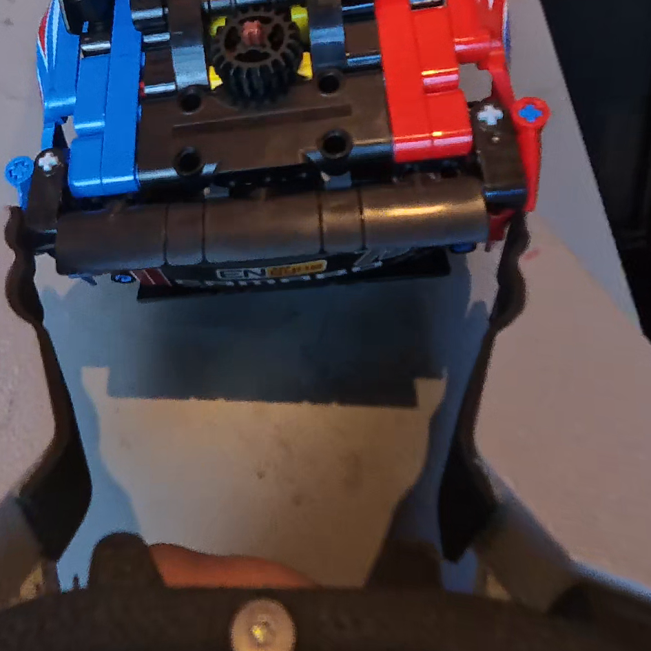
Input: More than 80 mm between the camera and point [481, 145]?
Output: Yes
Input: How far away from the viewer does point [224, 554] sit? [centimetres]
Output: Approximately 15.1 cm
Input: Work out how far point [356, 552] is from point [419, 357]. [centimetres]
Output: Approximately 5.6 cm
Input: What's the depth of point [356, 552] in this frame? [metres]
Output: Approximately 0.156 m
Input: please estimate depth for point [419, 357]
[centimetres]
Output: Approximately 17.3 cm
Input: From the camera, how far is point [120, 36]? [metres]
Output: Approximately 0.120 m
